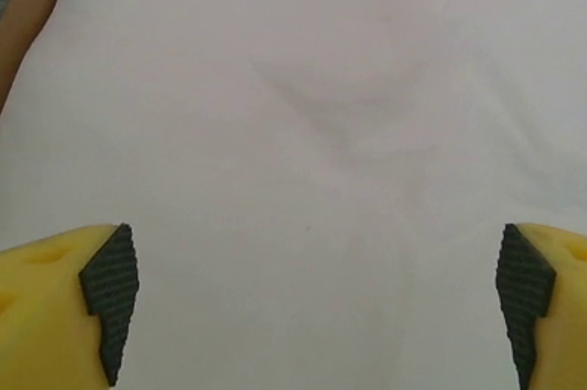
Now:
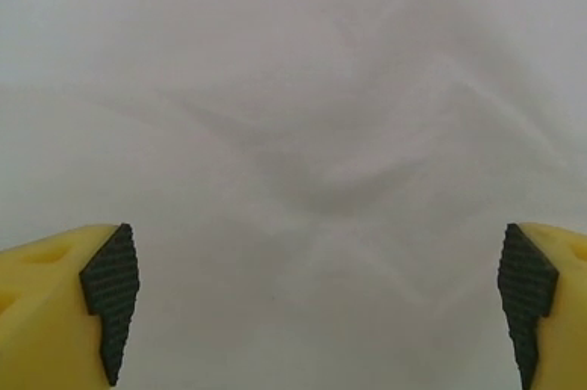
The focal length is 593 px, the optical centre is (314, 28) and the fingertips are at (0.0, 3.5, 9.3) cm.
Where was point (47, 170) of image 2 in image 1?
[150, 104]
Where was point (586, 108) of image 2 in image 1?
[562, 127]
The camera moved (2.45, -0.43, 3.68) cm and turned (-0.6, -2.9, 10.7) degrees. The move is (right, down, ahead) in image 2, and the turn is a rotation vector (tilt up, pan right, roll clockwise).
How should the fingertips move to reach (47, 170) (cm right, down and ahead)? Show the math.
Match in image 1: (150, 104)
Lens distortion: small
With the camera's turn undone = (150, 104) rotated by (0.6, 2.9, -10.7) degrees = (198, 123)
Parallax in x = 198 - 47 = 151 px
Pixels from centre = 198 - 314 = -116 px
Depth = (focal length · move right - pixels from centre · move ahead) / parallax = (593 · 2.45 - (-116) · 3.68) / 151 = (1452.85 - (-426.88)) / 151 = 1879.73 / 151 = 12.4 cm
Right of the camera = (x - centre x) · depth / focal length = (47 - 314) · 12.4 / 593 = -5.6 cm
Down from the camera = (y - centre y) · depth / focal length = (170 - 28) · 12.4 / 593 = 3.0 cm
From the fingertips = (right, down, depth) - fingertips = (-5.6, 3.0, 12.4) - (0.0, 3.5, 9.3) = (-5.6, -0.5, 3.1) cm
Between the fingers? no
